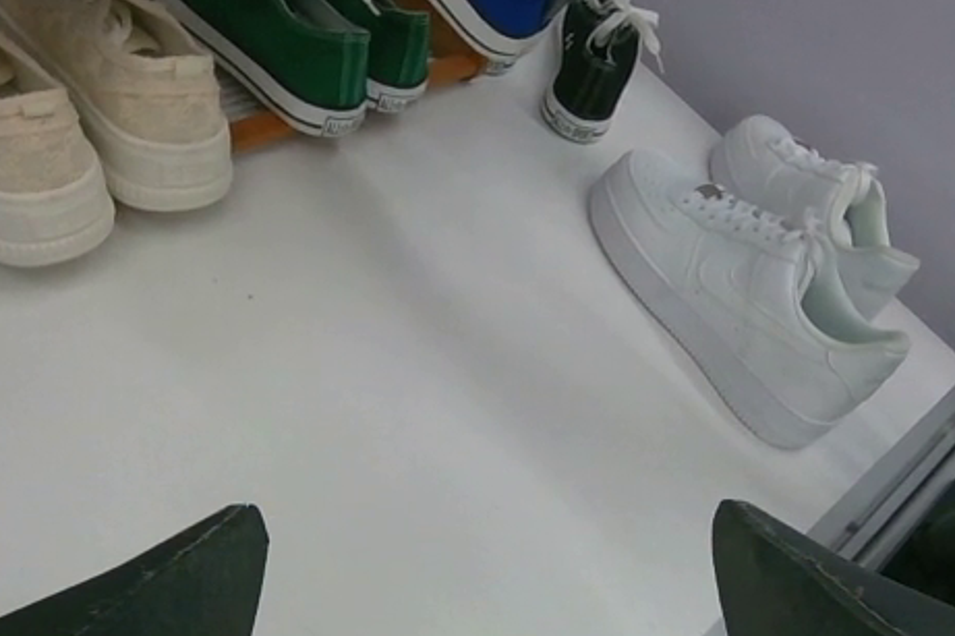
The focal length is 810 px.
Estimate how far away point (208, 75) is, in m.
0.458
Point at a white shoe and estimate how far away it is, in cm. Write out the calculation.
Position in the image: (740, 284)
Opposite edges: (678, 339), (797, 230)
Apparent span = sqrt((797 - 678)^2 + (339 - 230)^2) = 161 px
Actual span: about 11.3 cm
Distance = focal length * actual span / apparent span = 810 * 11.3 / 161 = 56.9 cm
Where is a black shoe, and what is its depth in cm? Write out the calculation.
Position in the image: (605, 34)
Opposite edges: (550, 122), (631, 5)
Apparent span = sqrt((631 - 550)^2 + (122 - 5)^2) = 142 px
Actual span: about 13.0 cm
Distance = focal length * actual span / apparent span = 810 * 13.0 / 142 = 74.2 cm
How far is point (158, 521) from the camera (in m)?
0.409
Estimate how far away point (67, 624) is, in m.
0.089
